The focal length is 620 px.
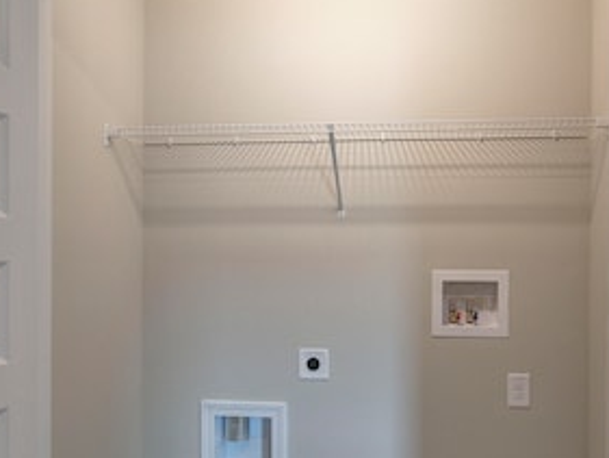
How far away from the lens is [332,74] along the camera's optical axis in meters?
2.62

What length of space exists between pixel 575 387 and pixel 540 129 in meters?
1.04

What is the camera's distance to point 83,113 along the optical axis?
7.78ft

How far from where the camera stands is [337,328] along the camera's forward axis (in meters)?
2.57

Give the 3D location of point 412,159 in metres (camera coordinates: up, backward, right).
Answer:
(0.28, -2.54, 0.45)

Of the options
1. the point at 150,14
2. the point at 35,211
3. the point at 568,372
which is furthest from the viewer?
the point at 150,14

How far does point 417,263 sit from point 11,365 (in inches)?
60.0

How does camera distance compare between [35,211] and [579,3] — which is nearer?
[35,211]

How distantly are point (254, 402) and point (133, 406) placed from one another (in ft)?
1.69

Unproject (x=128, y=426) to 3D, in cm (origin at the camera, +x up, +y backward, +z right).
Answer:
(-83, -260, -73)

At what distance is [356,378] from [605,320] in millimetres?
1009

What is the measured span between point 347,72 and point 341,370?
4.07ft

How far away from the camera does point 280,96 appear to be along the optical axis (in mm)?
2669

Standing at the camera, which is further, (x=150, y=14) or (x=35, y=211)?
(x=150, y=14)

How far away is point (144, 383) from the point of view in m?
2.73

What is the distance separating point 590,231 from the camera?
7.67ft

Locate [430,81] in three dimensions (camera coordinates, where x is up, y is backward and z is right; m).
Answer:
(0.60, -2.55, 0.52)

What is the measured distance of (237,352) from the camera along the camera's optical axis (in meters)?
2.66

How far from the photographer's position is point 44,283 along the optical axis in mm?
1759

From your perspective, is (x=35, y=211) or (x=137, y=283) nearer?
(x=35, y=211)

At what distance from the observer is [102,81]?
2520 mm

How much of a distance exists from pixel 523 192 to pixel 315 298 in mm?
956

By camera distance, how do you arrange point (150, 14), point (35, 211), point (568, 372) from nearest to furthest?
point (35, 211), point (568, 372), point (150, 14)
